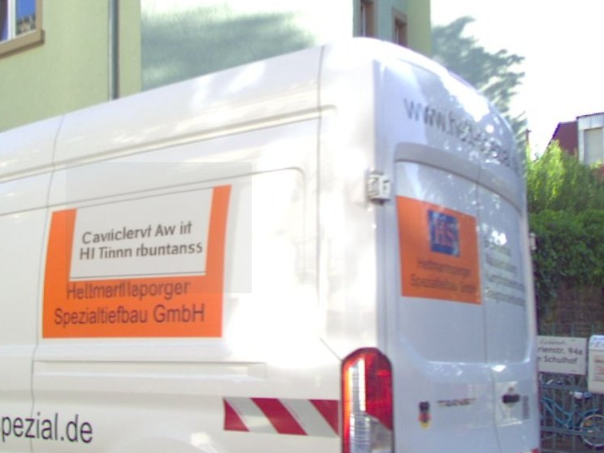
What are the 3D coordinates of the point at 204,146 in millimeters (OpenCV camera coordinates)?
(-444, -347, 3590)

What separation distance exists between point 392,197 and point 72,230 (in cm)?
172

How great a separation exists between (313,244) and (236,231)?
0.40m

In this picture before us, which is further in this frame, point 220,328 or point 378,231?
point 220,328

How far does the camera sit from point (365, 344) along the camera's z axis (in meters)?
3.00

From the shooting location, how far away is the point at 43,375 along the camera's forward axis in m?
3.89

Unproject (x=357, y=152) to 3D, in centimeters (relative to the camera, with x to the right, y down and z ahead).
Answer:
(21, -27, 314)

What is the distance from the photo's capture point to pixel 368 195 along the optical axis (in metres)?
3.08

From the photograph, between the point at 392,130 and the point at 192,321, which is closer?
the point at 392,130

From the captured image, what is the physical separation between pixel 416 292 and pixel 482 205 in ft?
2.67

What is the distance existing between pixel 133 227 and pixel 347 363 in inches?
51.3

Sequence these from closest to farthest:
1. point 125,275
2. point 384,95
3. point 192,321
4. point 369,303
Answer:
point 369,303 < point 384,95 < point 192,321 < point 125,275

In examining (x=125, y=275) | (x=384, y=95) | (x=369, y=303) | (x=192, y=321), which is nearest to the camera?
(x=369, y=303)

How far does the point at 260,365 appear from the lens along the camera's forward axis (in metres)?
3.18

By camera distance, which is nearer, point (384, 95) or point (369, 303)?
point (369, 303)

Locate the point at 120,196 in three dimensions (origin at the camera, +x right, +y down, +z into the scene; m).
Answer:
(-0.89, -0.14, 3.84)

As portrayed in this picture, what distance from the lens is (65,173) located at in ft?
13.5

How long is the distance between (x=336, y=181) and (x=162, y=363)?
3.61ft

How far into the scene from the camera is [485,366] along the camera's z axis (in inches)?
140

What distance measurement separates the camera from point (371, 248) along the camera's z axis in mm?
3047

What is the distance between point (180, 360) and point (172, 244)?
52 cm

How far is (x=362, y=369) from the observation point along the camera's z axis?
297cm

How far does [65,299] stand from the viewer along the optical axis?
3894 millimetres
